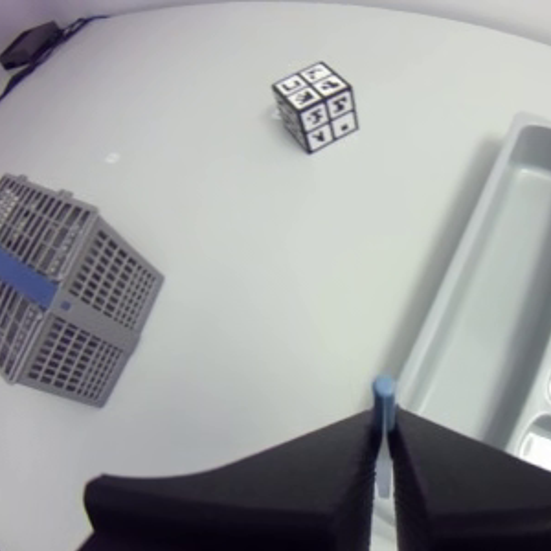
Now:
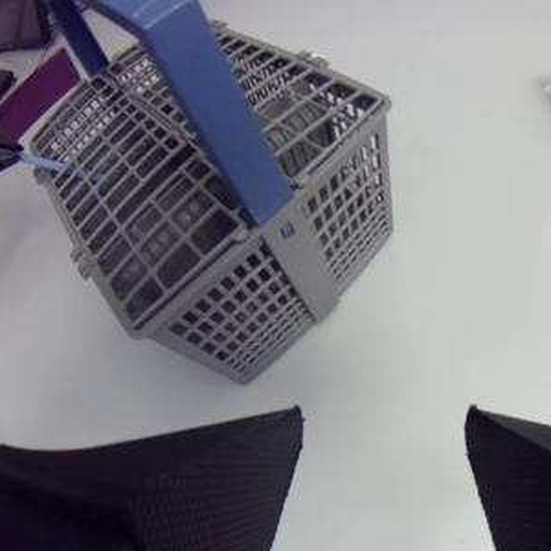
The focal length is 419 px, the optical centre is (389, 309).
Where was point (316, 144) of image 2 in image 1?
[64, 252]
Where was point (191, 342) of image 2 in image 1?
[45, 382]
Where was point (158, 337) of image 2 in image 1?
[23, 382]
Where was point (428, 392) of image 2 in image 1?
[201, 377]
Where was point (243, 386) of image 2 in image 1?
[101, 408]
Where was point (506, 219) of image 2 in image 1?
[237, 238]
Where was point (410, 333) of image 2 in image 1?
[184, 341]
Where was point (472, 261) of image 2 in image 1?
[216, 278]
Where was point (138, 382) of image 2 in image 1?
[48, 429]
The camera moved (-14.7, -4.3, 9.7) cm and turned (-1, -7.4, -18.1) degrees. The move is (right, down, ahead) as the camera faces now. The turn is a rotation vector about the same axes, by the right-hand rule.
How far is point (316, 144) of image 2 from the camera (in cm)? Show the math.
Match in image 1: (64, 252)
Lens distortion: too large to triangulate
Depth by eye ≈ 16.4 cm
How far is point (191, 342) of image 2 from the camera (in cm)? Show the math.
Match in image 1: (45, 382)
Lens distortion: too large to triangulate
Depth by eye ≈ 17.2 cm
